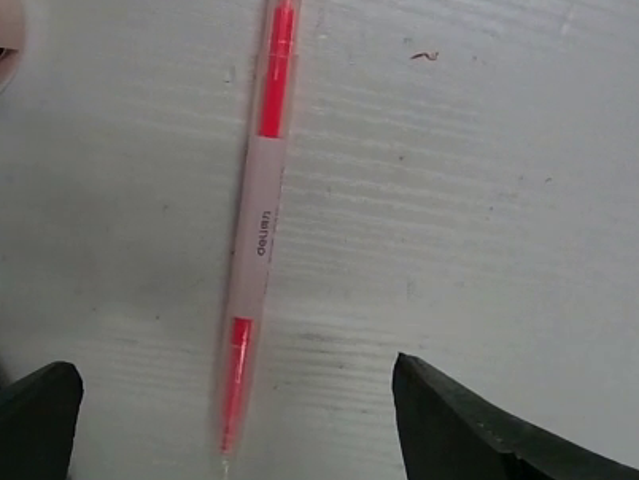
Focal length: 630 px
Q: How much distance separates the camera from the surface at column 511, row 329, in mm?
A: 193
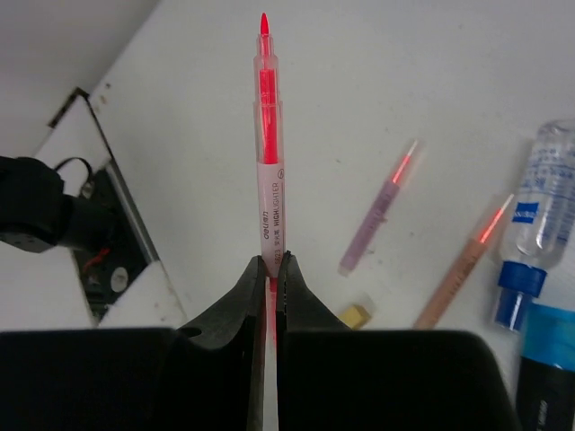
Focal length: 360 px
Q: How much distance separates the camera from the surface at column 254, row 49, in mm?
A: 414
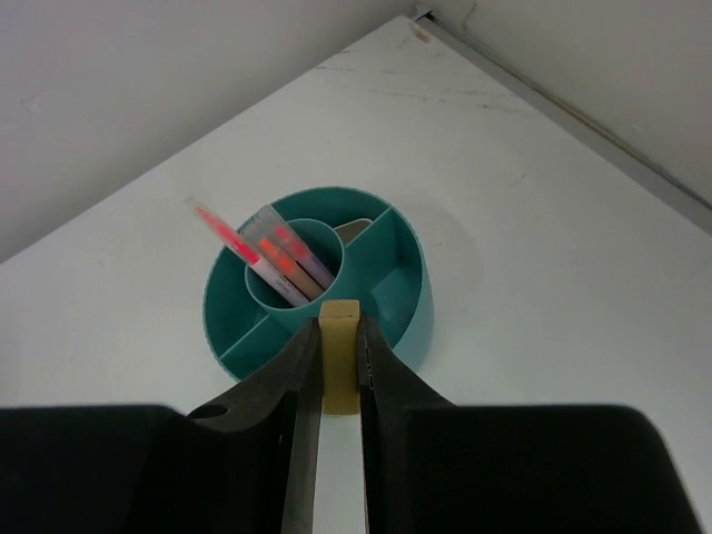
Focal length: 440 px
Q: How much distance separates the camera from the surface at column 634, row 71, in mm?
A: 338
